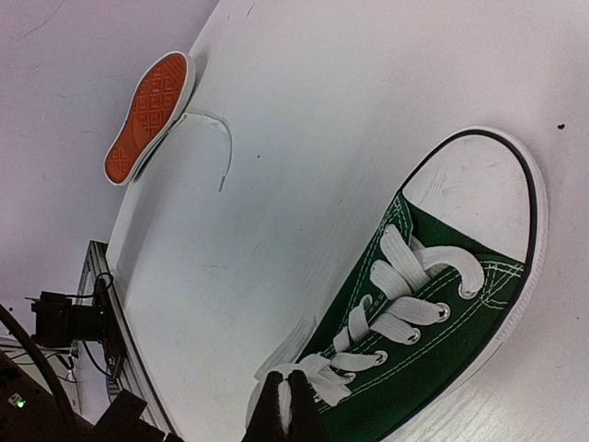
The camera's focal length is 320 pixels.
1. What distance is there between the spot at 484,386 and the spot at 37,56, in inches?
26.5 in.
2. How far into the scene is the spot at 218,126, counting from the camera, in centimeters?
36.3 cm.
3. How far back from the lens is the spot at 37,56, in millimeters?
361 mm.
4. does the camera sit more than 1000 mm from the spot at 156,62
No.
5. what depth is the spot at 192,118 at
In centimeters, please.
42.1 cm.
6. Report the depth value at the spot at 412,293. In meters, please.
0.134 m.
